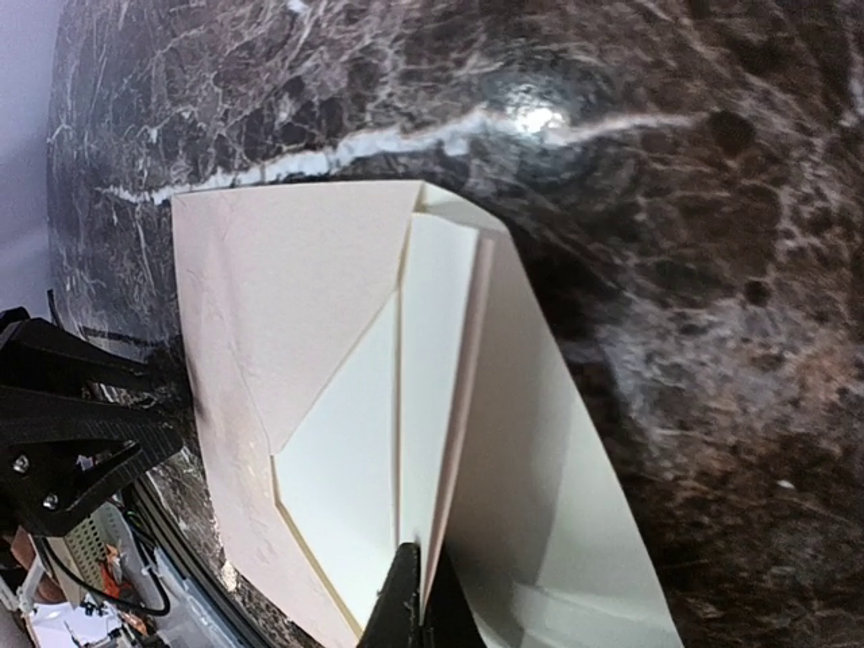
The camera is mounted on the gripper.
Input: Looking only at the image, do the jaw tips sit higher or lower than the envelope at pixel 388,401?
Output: lower
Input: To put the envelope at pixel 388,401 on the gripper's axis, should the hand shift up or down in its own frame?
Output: up
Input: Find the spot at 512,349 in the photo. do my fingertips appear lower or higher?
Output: lower
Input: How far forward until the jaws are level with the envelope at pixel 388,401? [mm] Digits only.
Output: 13
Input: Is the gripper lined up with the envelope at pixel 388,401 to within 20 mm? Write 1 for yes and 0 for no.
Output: 0
